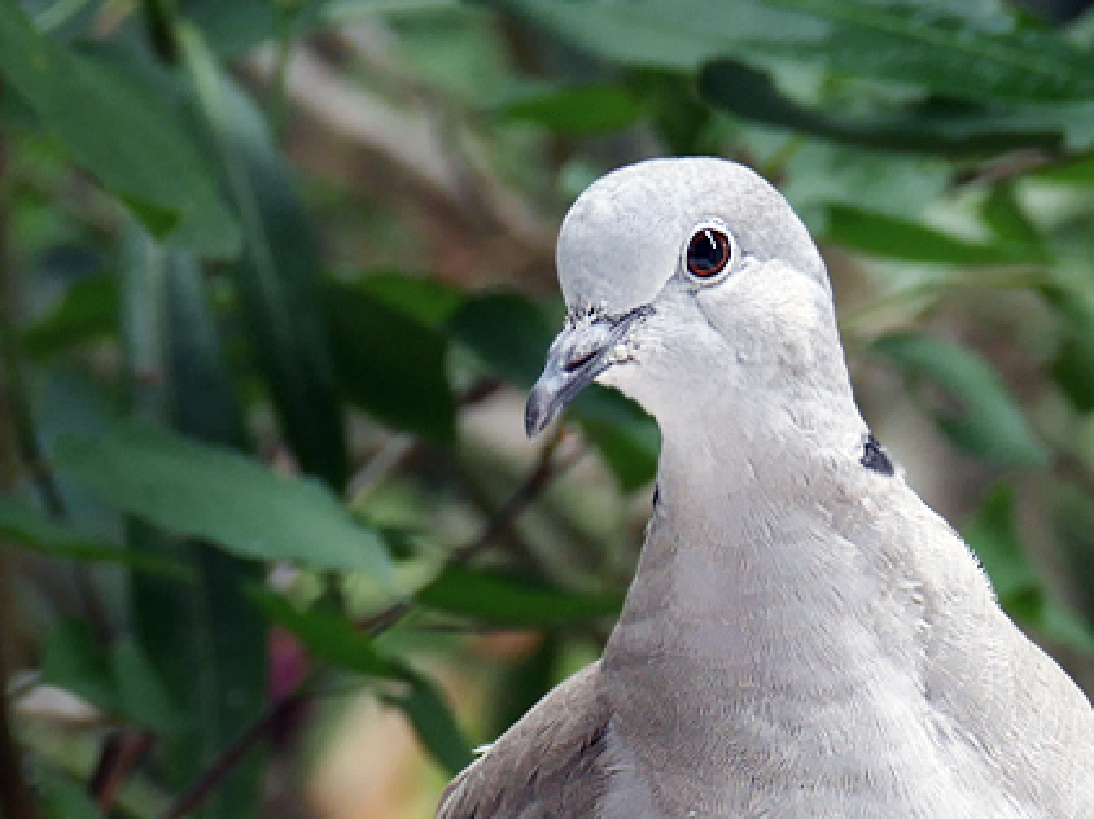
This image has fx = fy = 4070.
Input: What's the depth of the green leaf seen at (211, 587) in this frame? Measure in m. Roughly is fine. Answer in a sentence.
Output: In this image, the depth of the green leaf seen at (211, 587) is roughly 0.88 metres.
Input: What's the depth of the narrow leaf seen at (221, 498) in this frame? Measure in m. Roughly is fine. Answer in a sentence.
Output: In this image, the depth of the narrow leaf seen at (221, 498) is roughly 0.80 metres.
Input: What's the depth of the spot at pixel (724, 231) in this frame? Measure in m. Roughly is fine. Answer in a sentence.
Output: In this image, the depth of the spot at pixel (724, 231) is roughly 0.68 metres.
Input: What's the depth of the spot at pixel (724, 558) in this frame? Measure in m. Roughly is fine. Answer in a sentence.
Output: In this image, the depth of the spot at pixel (724, 558) is roughly 0.67 metres.
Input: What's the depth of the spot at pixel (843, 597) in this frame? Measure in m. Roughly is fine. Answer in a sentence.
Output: In this image, the depth of the spot at pixel (843, 597) is roughly 0.67 metres.
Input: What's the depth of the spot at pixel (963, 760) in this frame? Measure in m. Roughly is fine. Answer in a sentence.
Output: In this image, the depth of the spot at pixel (963, 760) is roughly 0.67 metres.
